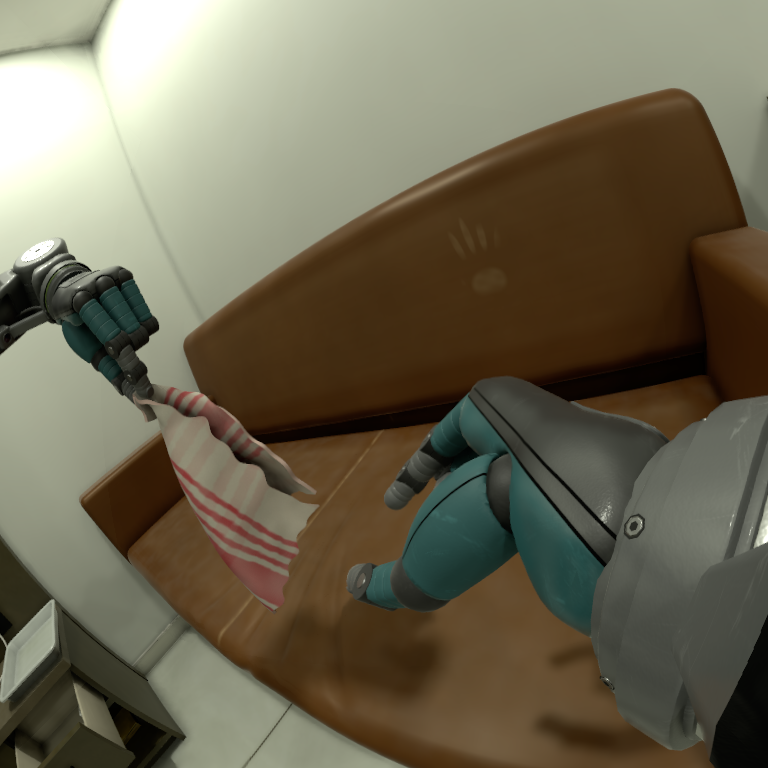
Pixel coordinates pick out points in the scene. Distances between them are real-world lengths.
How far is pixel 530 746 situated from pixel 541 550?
26.5cm

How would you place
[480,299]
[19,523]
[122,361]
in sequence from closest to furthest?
[122,361] → [480,299] → [19,523]

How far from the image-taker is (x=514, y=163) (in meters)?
0.453

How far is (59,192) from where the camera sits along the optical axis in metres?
0.809

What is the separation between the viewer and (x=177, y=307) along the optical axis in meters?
1.210

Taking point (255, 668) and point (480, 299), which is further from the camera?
point (480, 299)

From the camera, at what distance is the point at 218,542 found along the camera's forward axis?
249 millimetres

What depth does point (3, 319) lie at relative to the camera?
21.4 cm

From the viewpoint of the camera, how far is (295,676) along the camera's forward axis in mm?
301

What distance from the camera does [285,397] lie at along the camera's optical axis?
922 millimetres

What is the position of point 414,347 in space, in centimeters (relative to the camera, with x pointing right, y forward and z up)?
(5.7, 66.8, 6.8)

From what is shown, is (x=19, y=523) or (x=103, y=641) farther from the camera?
(x=103, y=641)

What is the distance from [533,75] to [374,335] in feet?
2.035

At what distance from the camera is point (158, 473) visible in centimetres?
93.3

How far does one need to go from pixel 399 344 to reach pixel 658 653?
66.6cm

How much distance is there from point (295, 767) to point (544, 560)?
87.7 centimetres

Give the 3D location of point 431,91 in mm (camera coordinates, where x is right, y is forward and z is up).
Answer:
(97, 560, 596)

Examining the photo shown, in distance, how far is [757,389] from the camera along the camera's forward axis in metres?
0.223

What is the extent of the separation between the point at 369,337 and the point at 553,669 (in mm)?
626

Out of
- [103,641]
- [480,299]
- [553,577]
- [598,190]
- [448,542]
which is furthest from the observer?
[103,641]

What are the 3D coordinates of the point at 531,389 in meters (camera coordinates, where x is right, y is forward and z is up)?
(0.047, 0.108, -0.002)

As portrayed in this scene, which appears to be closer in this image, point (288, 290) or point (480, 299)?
point (480, 299)

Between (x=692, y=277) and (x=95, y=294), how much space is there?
686mm
